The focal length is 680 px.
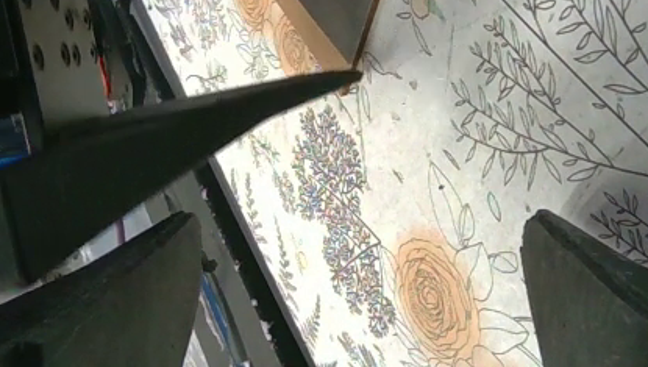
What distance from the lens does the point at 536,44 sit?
146 mm

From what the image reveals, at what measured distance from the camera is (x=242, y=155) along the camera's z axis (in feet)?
1.06

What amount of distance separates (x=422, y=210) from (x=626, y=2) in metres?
0.09

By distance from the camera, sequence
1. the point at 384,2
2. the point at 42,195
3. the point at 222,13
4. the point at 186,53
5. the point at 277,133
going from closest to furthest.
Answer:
the point at 42,195 → the point at 384,2 → the point at 277,133 → the point at 222,13 → the point at 186,53

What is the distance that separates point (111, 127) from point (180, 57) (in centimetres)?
23.1

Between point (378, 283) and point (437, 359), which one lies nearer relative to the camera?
point (437, 359)

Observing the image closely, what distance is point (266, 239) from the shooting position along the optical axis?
1.056ft

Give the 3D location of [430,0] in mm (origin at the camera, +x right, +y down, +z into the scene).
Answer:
(28, -48, 175)

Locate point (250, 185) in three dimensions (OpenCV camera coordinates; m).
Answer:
(-0.034, 0.000, 0.322)

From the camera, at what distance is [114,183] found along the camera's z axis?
148 mm

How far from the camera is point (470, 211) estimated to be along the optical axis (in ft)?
0.59

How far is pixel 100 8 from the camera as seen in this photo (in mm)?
488

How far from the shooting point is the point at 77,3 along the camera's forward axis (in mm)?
195

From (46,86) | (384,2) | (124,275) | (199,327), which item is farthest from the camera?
(199,327)

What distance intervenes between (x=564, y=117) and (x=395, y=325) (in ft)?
0.36

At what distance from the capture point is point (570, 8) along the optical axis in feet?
0.44

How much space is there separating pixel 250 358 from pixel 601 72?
29.1cm

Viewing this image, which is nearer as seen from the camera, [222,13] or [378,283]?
[378,283]

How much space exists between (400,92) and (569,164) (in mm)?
64

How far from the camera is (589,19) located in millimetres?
131

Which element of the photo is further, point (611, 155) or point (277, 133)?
point (277, 133)

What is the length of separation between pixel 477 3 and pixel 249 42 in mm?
146

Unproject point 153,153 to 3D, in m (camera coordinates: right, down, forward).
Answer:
(-0.038, -0.007, 0.156)
